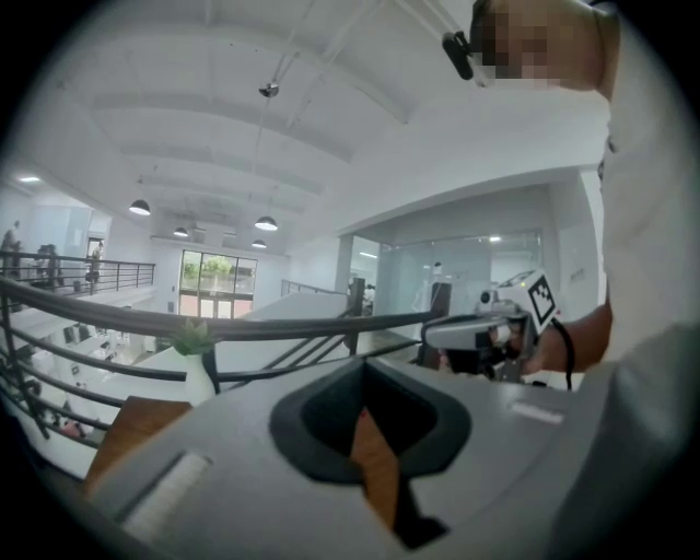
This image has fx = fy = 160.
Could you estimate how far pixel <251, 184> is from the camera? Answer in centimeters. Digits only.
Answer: 388.2
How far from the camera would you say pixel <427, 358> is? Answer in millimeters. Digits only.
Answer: 1438
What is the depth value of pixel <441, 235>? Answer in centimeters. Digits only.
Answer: 352.9
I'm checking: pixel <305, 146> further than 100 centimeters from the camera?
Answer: yes
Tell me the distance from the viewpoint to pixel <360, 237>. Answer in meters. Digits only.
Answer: 4.466
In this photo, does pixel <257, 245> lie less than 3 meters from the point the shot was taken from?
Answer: no
